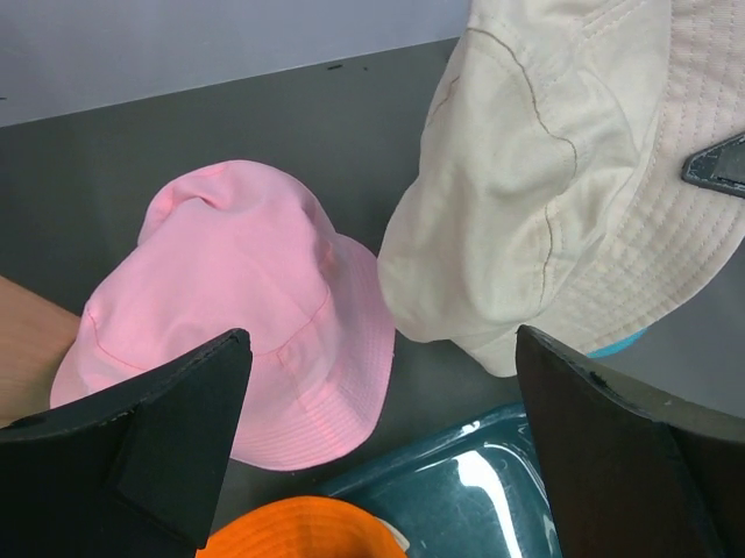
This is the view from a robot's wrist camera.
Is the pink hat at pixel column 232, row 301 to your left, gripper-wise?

yes

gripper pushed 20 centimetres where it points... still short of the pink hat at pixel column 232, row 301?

no

